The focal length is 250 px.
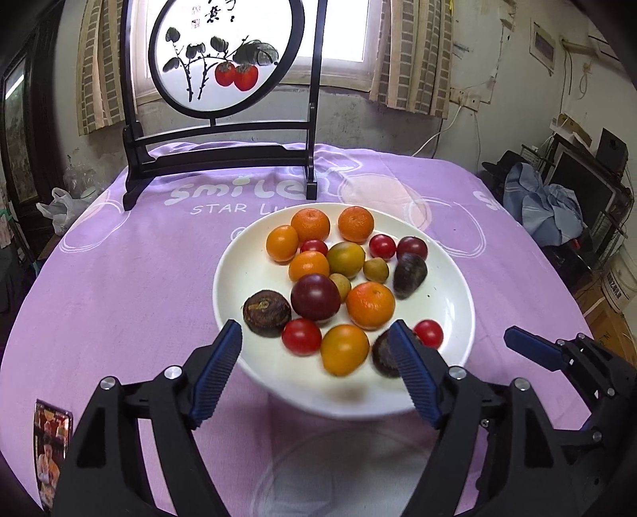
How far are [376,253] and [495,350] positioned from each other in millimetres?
183

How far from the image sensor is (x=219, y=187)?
1.264 ft

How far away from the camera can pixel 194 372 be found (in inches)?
2.94

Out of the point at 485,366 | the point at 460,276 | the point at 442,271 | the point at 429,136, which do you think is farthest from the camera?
the point at 429,136

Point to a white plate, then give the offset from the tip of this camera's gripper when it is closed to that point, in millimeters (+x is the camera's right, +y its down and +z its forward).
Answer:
[247, 275], offset (-69, -21, 114)

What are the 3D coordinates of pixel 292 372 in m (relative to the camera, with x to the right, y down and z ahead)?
(-0.018, 0.088, 0.180)

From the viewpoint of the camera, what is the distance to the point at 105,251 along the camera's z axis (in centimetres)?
25.7

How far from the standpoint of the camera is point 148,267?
0.249m

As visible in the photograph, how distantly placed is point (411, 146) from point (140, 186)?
109.6cm

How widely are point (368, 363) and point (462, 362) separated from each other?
8.2 centimetres

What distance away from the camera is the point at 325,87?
0.809m

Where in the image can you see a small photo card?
[51, 458]

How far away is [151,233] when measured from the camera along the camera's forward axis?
29.1 cm

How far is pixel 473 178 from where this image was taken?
50.5 cm

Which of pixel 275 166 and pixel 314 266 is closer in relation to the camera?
pixel 314 266

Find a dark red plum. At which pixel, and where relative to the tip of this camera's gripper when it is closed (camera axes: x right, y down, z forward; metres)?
(315, 296), offset (0.001, -0.008, 0.060)

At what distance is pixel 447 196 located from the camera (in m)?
0.415

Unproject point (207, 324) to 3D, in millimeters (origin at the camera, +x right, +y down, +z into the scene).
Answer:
(-101, 59, 211)

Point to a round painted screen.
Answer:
(223, 59)

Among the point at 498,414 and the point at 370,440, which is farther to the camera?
the point at 370,440

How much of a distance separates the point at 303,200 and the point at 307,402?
30.2 cm
